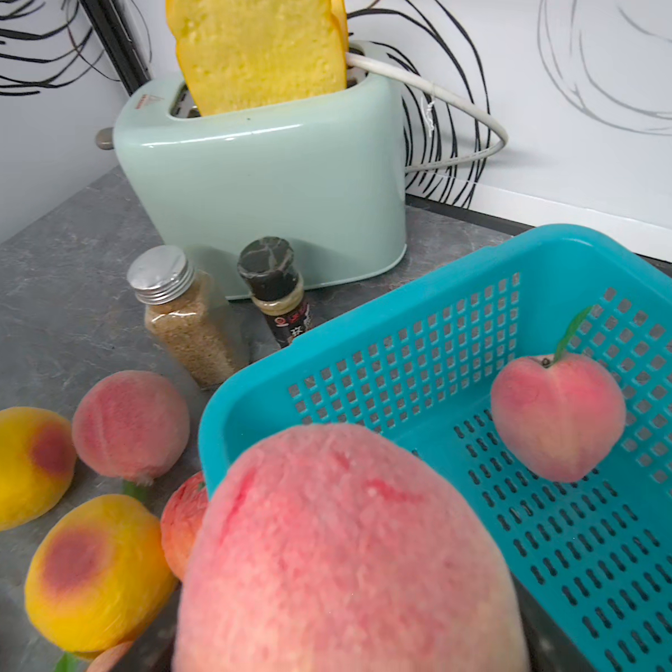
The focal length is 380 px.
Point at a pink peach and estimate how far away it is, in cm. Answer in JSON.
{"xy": [349, 570], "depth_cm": 6.0}
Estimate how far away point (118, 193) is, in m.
0.556
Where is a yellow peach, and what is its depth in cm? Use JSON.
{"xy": [98, 577], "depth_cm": 19.7}
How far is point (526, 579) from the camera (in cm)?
22.5
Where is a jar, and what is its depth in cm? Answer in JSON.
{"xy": [192, 323], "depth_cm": 27.2}
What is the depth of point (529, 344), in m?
0.284
